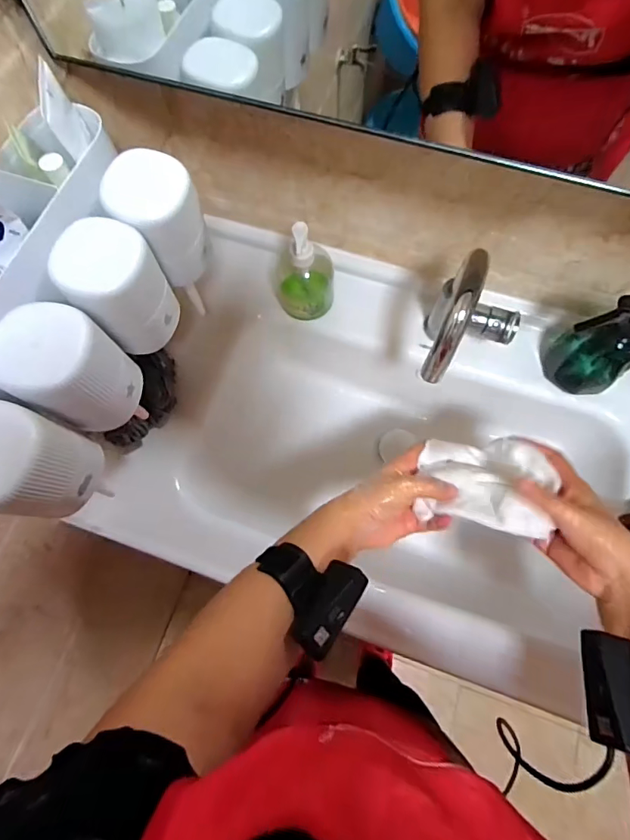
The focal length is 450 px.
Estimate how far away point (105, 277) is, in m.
0.341
